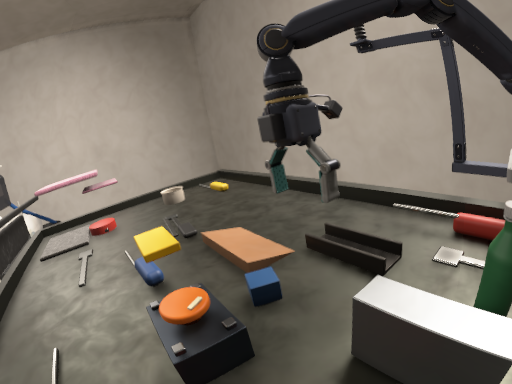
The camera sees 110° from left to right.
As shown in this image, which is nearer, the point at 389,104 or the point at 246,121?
the point at 389,104

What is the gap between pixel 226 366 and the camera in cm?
28.4

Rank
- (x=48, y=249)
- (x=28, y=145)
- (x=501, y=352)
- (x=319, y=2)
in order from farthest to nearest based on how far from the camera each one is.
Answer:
(x=28, y=145)
(x=319, y=2)
(x=48, y=249)
(x=501, y=352)

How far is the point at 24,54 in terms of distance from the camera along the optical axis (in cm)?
360.1

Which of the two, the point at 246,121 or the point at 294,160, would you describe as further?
the point at 246,121

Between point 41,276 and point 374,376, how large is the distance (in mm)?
905

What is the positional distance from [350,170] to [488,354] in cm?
339.3

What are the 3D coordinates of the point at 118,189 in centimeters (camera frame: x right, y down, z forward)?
(-301.4, -5.5, 530.5)

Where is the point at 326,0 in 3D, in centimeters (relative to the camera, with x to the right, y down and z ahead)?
(88.2, -239.6, 265.1)

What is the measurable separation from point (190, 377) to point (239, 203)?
0.77 metres

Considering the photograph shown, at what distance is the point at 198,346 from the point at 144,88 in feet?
20.17

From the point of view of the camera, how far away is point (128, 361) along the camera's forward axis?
0.31 m

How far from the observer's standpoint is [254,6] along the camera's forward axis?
12.140 feet

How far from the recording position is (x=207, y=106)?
6.16 metres

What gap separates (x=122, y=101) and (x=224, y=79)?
2297mm

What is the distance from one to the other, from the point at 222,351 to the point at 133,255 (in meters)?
0.52

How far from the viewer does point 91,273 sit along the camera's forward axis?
24.22 inches

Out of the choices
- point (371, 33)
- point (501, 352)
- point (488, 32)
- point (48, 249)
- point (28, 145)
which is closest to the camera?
point (501, 352)

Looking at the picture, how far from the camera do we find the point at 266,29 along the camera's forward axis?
0.31 meters

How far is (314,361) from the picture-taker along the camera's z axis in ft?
0.92

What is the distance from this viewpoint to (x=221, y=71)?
5.16 m

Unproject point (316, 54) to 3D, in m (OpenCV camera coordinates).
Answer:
(0.798, -1.814, 3.129)

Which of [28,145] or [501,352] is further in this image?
[28,145]
